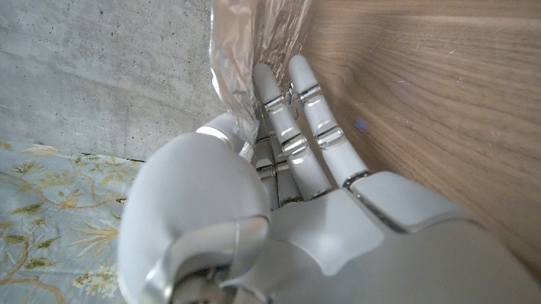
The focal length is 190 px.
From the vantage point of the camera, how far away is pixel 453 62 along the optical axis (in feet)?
0.576

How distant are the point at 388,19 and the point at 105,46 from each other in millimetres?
858

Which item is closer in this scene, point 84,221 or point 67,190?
point 84,221

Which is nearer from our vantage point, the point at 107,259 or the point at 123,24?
the point at 107,259

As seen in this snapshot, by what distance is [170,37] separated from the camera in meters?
0.672

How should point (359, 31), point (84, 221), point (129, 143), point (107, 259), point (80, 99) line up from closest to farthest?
point (359, 31) < point (107, 259) < point (84, 221) < point (80, 99) < point (129, 143)

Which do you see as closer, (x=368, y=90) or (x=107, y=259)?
(x=368, y=90)

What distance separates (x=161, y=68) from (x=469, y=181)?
0.869 metres

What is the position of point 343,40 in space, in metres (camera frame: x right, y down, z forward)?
(0.141, -0.196, 0.343)

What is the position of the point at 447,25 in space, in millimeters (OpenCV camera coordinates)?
(180, -120, 187)

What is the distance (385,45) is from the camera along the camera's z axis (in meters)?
0.253

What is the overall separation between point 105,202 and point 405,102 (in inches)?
30.18

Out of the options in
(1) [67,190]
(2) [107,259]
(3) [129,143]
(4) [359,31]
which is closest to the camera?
(4) [359,31]

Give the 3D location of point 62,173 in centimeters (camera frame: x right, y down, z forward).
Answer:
(-65.9, 5.0, 60.8)

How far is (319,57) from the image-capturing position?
0.409m

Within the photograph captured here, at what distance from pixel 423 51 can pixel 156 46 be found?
2.579 ft

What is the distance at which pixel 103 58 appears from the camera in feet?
2.230

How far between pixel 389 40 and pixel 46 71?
105.4cm

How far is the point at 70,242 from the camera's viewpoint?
44.4cm

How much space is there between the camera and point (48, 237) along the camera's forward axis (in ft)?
1.429

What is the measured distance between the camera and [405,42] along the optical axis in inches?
8.91

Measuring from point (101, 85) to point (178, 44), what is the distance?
344 millimetres

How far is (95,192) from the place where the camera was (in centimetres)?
59.0
